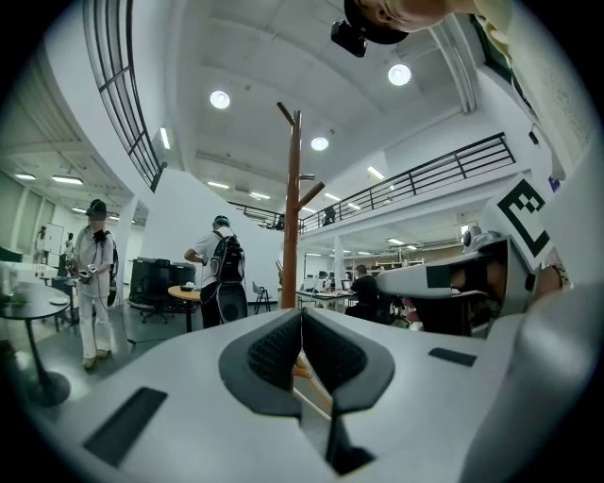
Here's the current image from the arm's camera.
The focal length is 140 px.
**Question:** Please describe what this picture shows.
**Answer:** A fisheye view over a grey gripper with black fingertips shows a wooden post with pegs in a bright, high-ceilinged indoor space, with several people, tables and a railed upper level in the background.

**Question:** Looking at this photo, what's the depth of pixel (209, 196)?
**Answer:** about 390 centimeters

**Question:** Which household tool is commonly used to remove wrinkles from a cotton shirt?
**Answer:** A clothes iron

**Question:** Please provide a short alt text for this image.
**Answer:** A gripper faces a wooden post with pegs in a spacious, busy indoor workspace.

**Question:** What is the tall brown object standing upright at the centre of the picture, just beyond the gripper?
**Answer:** A wooden coat rack

